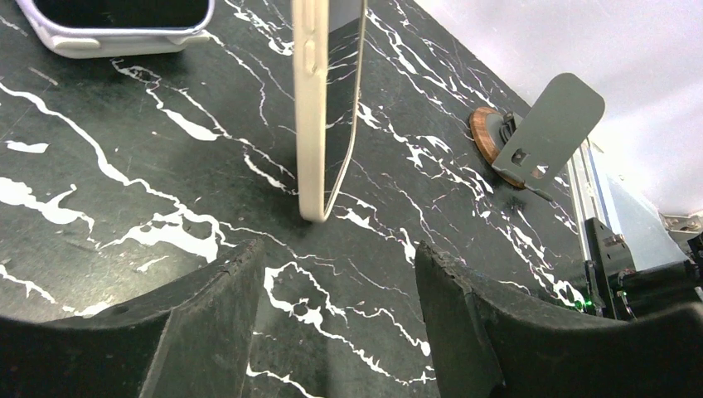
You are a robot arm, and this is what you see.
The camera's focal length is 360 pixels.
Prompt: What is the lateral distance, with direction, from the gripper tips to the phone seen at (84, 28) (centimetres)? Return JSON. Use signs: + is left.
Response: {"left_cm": 10.2}

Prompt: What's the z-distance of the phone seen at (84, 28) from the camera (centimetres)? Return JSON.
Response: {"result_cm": 14.1}

